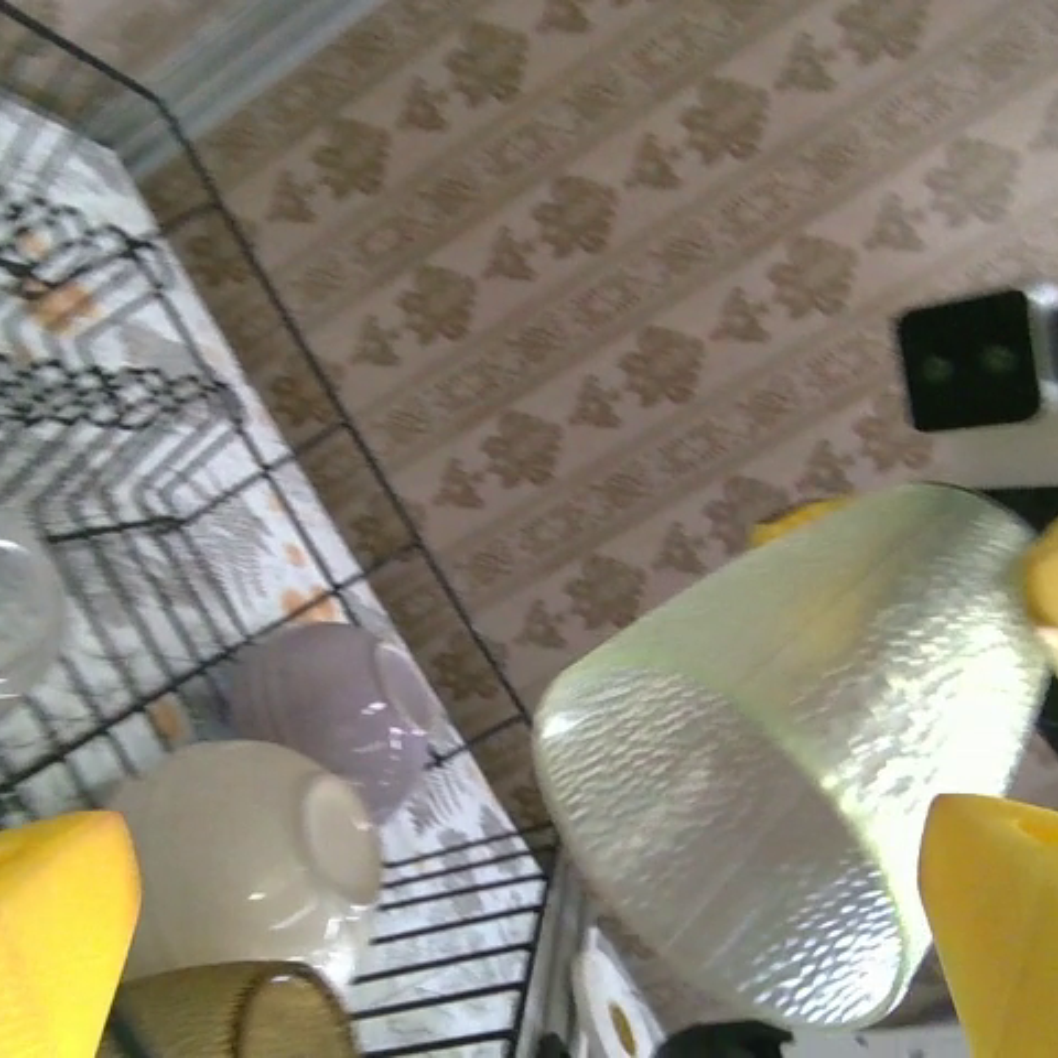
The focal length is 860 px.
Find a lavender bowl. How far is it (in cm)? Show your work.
Pixel: (329, 693)
Edge pixels: (250, 647), (424, 759)
Size in the image = sqrt((424 - 250)**2 + (759 - 647)**2) = 207 px
True size ~ 9.9 cm
Distance from the camera = focal length * true size / size in the image = 860 * 9.9 / 207 = 41.1 cm
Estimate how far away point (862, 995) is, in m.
0.15
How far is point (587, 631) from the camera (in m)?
0.74
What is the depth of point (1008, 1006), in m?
0.08
